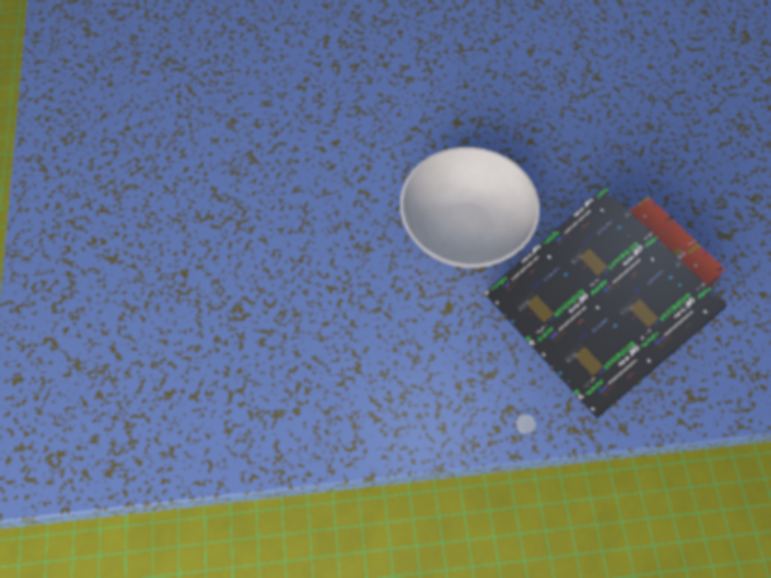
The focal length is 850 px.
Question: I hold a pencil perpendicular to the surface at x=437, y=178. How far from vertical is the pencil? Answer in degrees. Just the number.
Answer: 54

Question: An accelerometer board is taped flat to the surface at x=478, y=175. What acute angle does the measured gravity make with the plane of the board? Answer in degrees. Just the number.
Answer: 39

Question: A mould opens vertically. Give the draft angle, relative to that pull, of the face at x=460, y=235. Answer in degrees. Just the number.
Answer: 90

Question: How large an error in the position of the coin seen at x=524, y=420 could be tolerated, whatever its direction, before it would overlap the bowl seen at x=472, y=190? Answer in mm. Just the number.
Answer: 161

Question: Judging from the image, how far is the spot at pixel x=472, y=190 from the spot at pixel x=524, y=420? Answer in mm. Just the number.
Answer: 279

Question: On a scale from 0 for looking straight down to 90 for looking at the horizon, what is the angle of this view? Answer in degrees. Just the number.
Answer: 26

